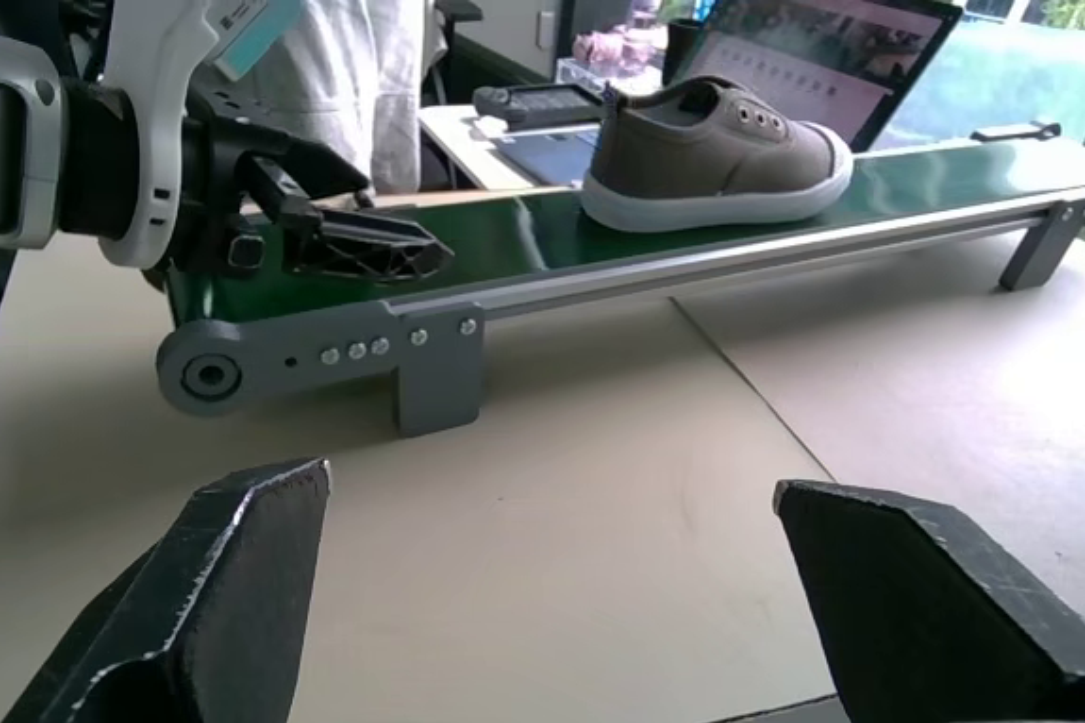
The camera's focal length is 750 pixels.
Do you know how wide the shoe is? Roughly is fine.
3 inches
